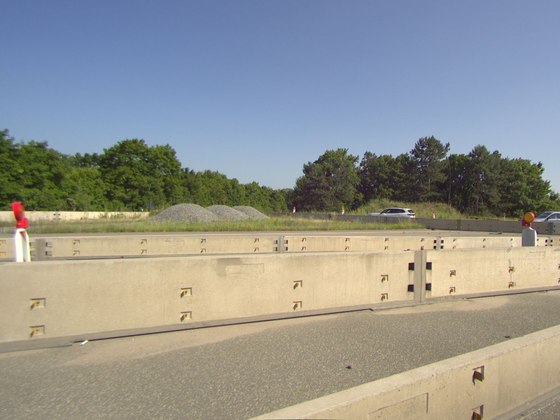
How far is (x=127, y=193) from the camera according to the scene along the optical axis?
49.3m

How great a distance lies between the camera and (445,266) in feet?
19.0

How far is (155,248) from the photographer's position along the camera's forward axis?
937cm

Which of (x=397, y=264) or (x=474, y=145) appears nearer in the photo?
(x=397, y=264)

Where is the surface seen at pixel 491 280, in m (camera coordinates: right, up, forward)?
(3.98, -1.27, 6.20)

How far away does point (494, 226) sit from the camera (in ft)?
82.3

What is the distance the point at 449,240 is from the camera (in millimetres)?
12325

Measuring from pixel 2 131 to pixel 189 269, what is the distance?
41503 millimetres

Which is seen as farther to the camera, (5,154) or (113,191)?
(113,191)

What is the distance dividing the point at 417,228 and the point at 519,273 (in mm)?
17352

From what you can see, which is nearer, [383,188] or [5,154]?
[5,154]

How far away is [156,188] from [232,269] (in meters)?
51.6

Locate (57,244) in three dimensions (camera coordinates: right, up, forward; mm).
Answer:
(-6617, -995, 10801)

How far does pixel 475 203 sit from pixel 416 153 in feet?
36.4

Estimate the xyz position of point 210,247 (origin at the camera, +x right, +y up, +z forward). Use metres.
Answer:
(-1.92, -0.99, 9.76)

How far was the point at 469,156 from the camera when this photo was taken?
49.9m

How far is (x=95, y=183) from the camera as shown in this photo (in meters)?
46.6

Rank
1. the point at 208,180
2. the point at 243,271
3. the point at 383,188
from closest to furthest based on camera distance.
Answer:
the point at 243,271 → the point at 383,188 → the point at 208,180

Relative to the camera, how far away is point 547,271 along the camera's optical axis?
676cm

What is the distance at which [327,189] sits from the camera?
52.8 m

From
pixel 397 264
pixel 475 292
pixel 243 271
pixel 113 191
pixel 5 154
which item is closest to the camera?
pixel 243 271

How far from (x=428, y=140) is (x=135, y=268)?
53.3m

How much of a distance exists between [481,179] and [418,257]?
49102mm
